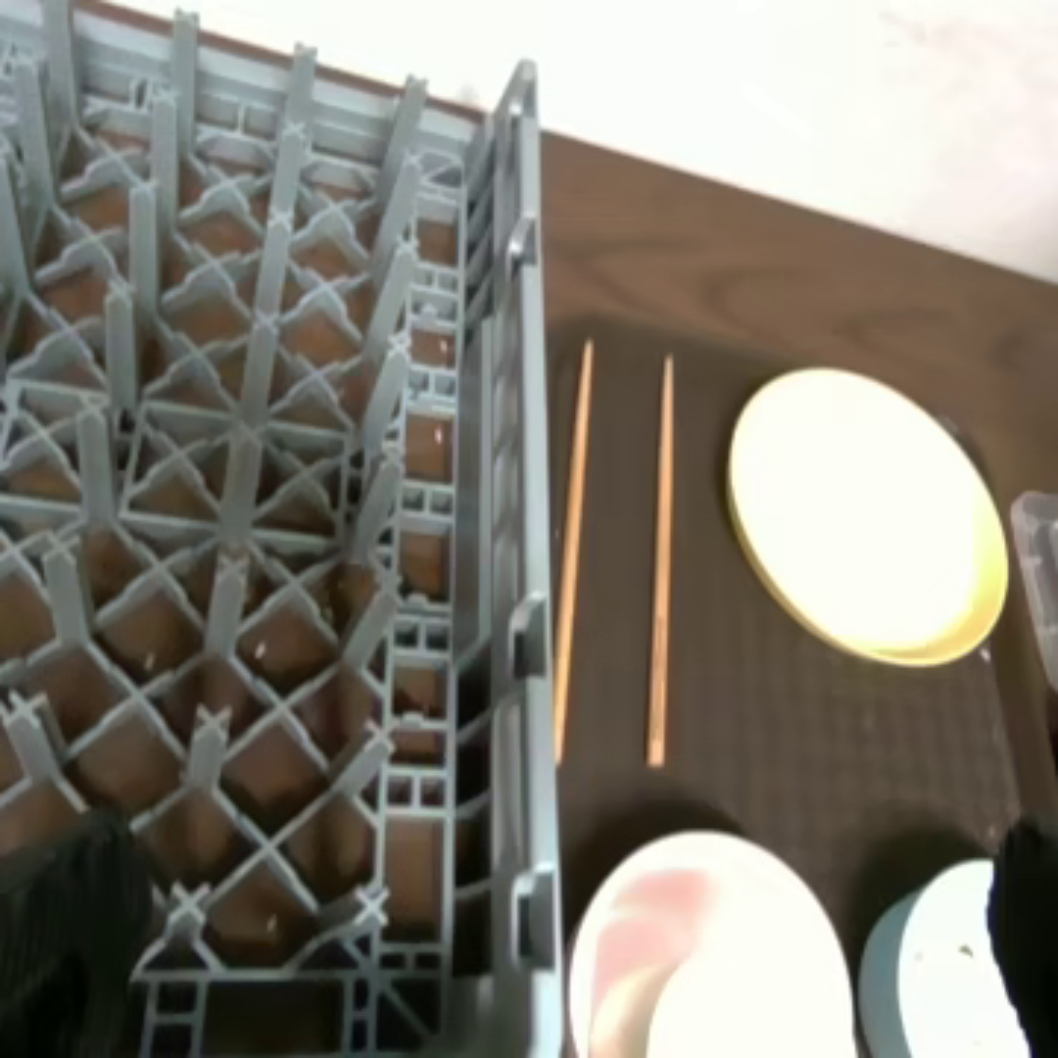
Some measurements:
Q: Would lifting the white bowl seen at column 703, row 894 straight up in the picture leave it on the right side of the image?
A: yes
Q: Hooking the round yellow plate seen at column 865, row 524 and towing it leftward across the picture would take it which way, toward the centre or away from the centre?
A: toward the centre
